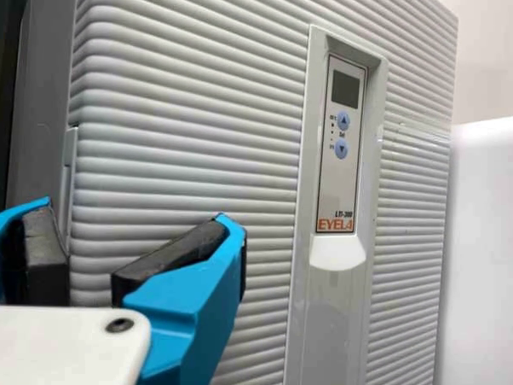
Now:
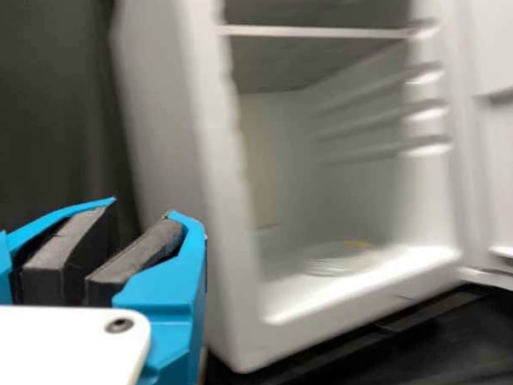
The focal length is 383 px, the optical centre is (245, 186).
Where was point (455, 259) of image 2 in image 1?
out of view
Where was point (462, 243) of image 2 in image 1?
out of view
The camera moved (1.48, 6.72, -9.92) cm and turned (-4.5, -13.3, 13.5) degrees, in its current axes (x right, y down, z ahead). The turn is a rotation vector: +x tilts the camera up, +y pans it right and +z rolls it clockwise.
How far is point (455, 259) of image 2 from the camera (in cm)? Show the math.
In image 1: out of view, so can't triangulate
Estimated depth ≈ 37.9 cm
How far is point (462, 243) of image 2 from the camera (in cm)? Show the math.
In image 1: out of view, so can't triangulate
Estimated depth ≈ 38.1 cm
